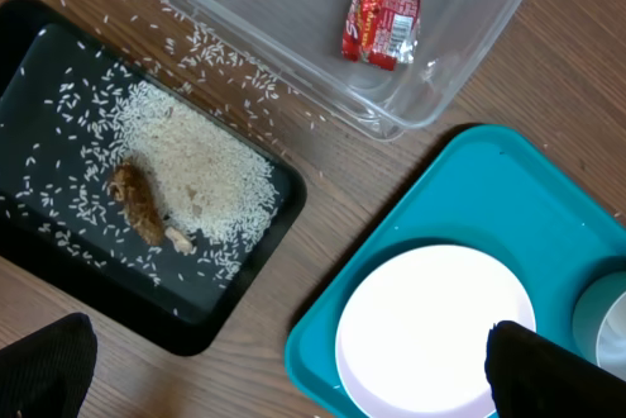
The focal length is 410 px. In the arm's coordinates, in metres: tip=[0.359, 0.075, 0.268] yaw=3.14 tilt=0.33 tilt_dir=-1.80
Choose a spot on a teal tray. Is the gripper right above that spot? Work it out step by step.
Teal tray: at (492, 202)
Spot straight below the gripper: (268, 188)
Gap right in the picture ≈ 0.207 m
Gap up in the picture ≈ -0.013 m
Picture right, in the arm's axes = (cos(yaw), sin(yaw)) = (cos(3.14), sin(3.14)) = (-1.000, 0.002)
Picture up, in the arm's axes = (-sin(yaw), cos(yaw)) = (-0.002, -1.000)
Move = gap right * picture right + gap up * picture up = 0.207 * (-1.000, 0.002) + (-0.013) * (-0.002, -1.000) = (-0.207, 0.013) m
New position = tip + move = (0.359, 0.075) + (-0.207, 0.013) = (0.152, 0.088) m
Distance to move = sqrt((-0.207)^2 + 0.013^2) = 0.207 m
Lined up (within 0.02 m)? 0.207 >= 0.02, so no
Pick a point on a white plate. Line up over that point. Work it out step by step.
White plate: at (425, 308)
Spot straight below the gripper: (268, 188)
Gap right in the picture ≈ 0.148 m
Gap up in the picture ≈ -0.114 m
Picture right, in the arm's axes = (cos(yaw), sin(yaw)) = (cos(3.14), sin(3.14)) = (-1.000, 0.002)
Picture up, in the arm's axes = (-sin(yaw), cos(yaw)) = (-0.002, -1.000)
Move = gap right * picture right + gap up * picture up = 0.148 * (-1.000, 0.002) + (-0.114) * (-0.002, -1.000) = (-0.148, 0.114) m
New position = tip + move = (0.359, 0.075) + (-0.148, 0.114) = (0.211, 0.189) m
Distance to move = sqrt((-0.148)^2 + 0.114^2) = 0.187 m
Already lined up (within 0.02 m)? 0.187 >= 0.02, so no
